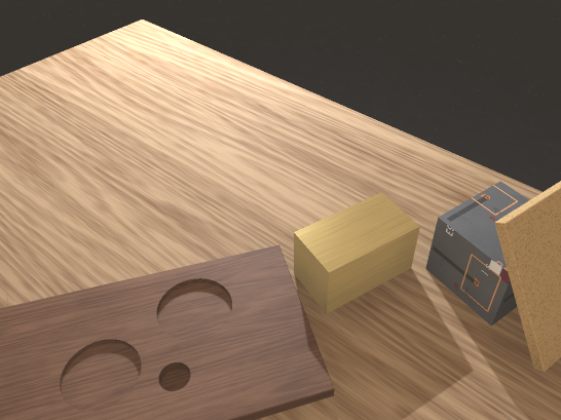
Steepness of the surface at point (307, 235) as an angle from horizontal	0°
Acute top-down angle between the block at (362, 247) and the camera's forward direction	60°
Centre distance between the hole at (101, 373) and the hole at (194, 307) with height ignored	74mm
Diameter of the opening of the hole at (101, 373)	51mm
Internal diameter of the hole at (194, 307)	54mm
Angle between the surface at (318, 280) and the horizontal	90°
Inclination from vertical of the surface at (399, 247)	0°
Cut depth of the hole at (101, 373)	4mm
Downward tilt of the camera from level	44°
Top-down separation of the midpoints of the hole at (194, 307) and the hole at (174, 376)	54mm
